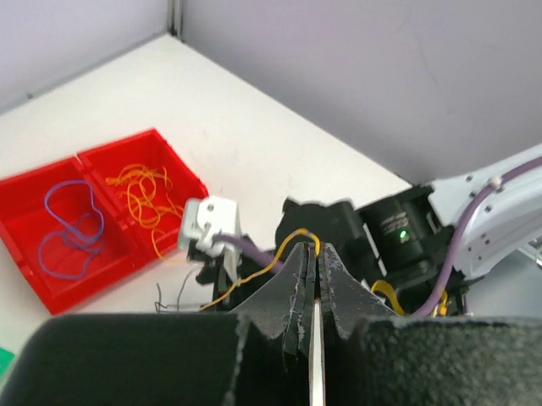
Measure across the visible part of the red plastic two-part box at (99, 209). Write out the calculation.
Actual size: about 17.9 cm
Opposite edges: (70, 158), (135, 271)
Apparent size = sqrt((135 - 70)^2 + (271 - 158)^2) = 130 px
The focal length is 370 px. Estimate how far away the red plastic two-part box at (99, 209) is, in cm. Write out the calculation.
Distance from the camera = focal length * actual size / apparent size = 370 * 17.9 / 130 = 50.9 cm
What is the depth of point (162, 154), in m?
0.575
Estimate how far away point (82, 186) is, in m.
0.532
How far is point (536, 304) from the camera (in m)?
0.748
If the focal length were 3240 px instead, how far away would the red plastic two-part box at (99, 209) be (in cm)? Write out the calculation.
Distance from the camera = focal length * actual size / apparent size = 3240 * 17.9 / 130 = 446.1 cm
